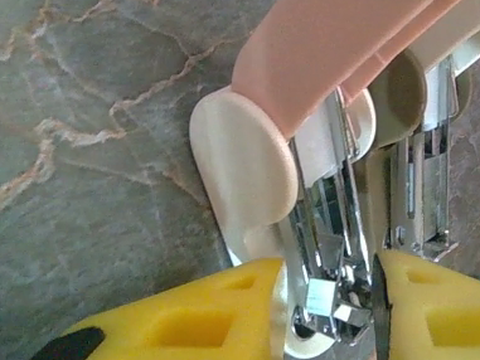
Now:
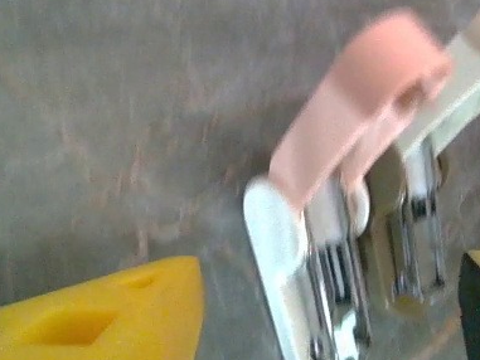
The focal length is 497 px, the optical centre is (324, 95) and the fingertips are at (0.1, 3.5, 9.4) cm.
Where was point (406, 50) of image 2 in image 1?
out of view
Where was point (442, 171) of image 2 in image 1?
[460, 99]
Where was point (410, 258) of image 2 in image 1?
[412, 204]
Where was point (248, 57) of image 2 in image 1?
out of view
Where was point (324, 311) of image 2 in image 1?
[312, 264]
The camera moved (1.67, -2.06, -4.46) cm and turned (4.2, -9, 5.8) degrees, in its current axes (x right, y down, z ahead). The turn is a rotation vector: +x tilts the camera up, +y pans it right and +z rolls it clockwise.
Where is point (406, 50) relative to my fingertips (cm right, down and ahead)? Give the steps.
Same point in image 1: out of view, so can't triangulate
Depth by eye ≈ 9.9 cm
Right of the camera = (x - centre x) * depth / focal length = (406 - 324) * 9.9 / 497 = 1.6 cm
Down from the camera = (y - centre y) * depth / focal length = (50 - 95) * 9.9 / 497 = -0.9 cm
Offset = (right, down, depth) - fingertips = (1.6, -0.9, 9.9) - (0.1, 3.5, 9.4) = (1.5, -4.4, 0.5) cm
Would closing now pinch that exact spot? no
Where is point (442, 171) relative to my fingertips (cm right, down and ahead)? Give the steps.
Same point in image 1: (460, 99)
Lens distortion: small
Without the rotation = (460, 99) rotated by (-4.2, 9, -5.8) degrees = (550, 118)
Shift in x = 550 - 442 = 108 px
Pixels from centre = 550 - 324 = 226 px
Depth = (focal length * move right - pixels from centre * move ahead) / shift = (497 * 1.67 - 226 * (-4.46)) / 108 = (829.99 - (-1007.96)) / 108 = 1837.95 / 108 = 17.0 cm
Right of the camera = (x - centre x) * depth / focal length = (442 - 324) * 17.0 / 497 = 4.0 cm
Down from the camera = (y - centre y) * depth / focal length = (171 - 95) * 17.0 / 497 = 2.6 cm
Offset = (right, down, depth) - fingertips = (4.0, 2.6, 17.0) - (0.1, 3.5, 9.4) = (3.9, -0.9, 7.6) cm
Would closing now pinch that exact spot? no
